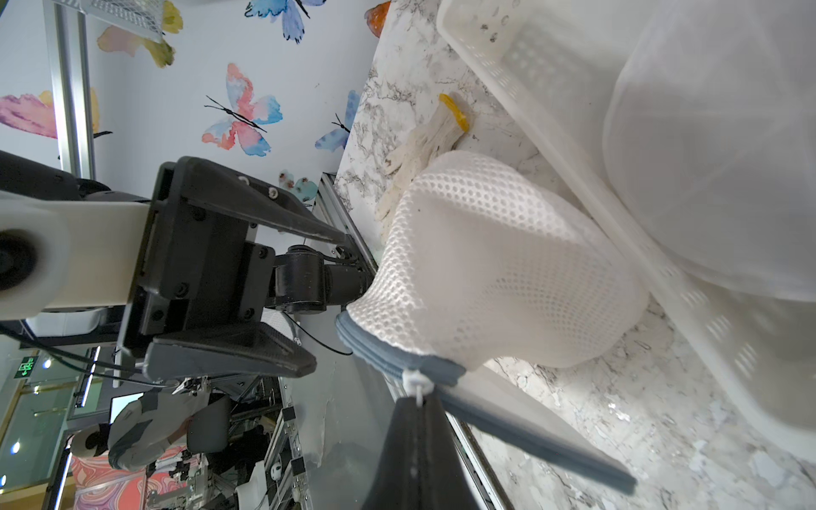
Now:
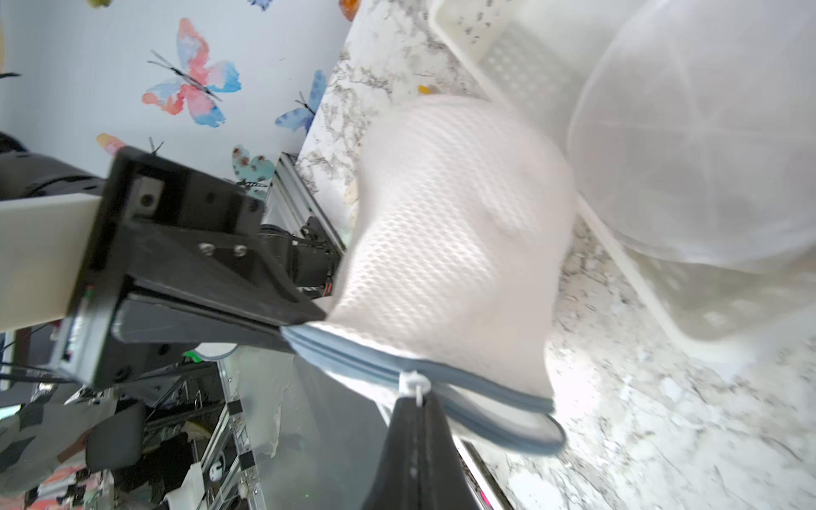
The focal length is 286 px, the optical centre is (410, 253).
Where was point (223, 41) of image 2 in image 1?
[264, 77]
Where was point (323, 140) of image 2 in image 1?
[356, 158]
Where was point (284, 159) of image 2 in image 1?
[325, 179]
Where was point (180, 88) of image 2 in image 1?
[232, 125]
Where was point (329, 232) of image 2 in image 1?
[362, 249]
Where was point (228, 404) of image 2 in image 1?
[284, 410]
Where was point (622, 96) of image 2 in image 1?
[673, 78]
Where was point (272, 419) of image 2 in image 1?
[317, 429]
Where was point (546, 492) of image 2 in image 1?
out of view
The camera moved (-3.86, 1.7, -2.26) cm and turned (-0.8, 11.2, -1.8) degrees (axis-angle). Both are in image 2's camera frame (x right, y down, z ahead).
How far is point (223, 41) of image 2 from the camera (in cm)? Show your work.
Same point in image 1: (264, 77)
Lens distortion: small, but non-square pixels can throw off triangulation
Depth by eye ≈ 48.1 cm
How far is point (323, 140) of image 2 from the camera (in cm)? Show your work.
Same point in image 1: (356, 158)
Lens distortion: small
Corrected for the turn = (356, 158) rotated by (0.8, -11.2, 1.8) degrees = (298, 145)
Disparity in x = 298 − 323 = -25 px
Pixels from centre = 298 − 410 = -112 px
Depth = (focal length × move right − pixels from centre × move ahead) ÷ disparity = (286 × (-3.86) − (-112) × (-2.26)) ÷ (-25) = (-1103.96 − 253.12) ÷ (-25) = -1357.08 ÷ (-25) = 54.3 cm
